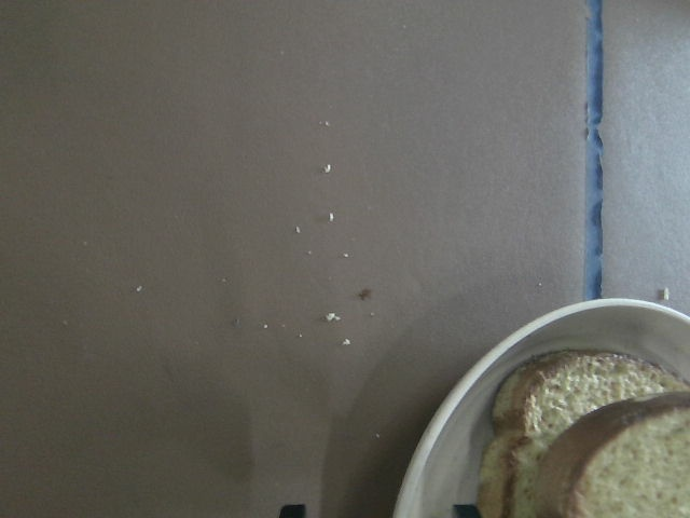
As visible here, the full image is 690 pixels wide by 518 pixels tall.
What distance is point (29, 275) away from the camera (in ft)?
0.529

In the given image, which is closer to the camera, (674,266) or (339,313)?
(339,313)

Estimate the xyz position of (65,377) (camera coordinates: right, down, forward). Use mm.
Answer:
(-90, 37, 161)

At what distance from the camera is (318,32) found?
0.201 meters

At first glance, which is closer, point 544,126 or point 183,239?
point 183,239

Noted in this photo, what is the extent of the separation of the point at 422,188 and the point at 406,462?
10.9 centimetres

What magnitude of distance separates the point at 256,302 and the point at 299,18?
0.113 m

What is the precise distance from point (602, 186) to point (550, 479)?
5.70 inches

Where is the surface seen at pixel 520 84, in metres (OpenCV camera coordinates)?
(0.080, -0.081, 0.230)

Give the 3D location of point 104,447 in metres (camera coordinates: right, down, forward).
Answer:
(-0.079, 0.060, 0.163)

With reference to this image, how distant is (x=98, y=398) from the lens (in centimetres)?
16.4

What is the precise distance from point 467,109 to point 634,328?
0.381ft

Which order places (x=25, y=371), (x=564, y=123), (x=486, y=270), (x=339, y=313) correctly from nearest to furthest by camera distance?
(x=25, y=371) < (x=339, y=313) < (x=486, y=270) < (x=564, y=123)

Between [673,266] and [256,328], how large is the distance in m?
0.207

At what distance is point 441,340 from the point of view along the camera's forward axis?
8.03 inches

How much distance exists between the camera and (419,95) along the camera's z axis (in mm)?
213

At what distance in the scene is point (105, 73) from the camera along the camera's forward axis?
17.4 cm

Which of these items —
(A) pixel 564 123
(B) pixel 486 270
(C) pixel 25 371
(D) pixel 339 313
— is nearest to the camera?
(C) pixel 25 371

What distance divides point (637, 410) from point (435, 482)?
73 millimetres

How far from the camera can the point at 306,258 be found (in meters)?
0.190

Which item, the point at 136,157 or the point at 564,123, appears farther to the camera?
the point at 564,123

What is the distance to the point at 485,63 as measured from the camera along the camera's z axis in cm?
22.5

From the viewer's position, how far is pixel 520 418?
0.595 feet
